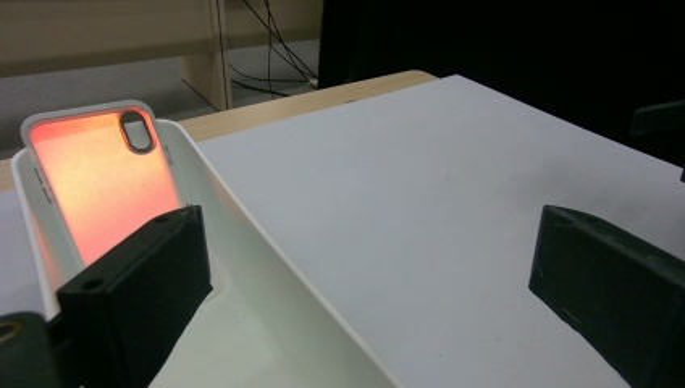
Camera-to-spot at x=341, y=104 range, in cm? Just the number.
58.6
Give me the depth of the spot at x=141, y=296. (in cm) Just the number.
6.6
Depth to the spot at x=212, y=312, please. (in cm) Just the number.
24.7
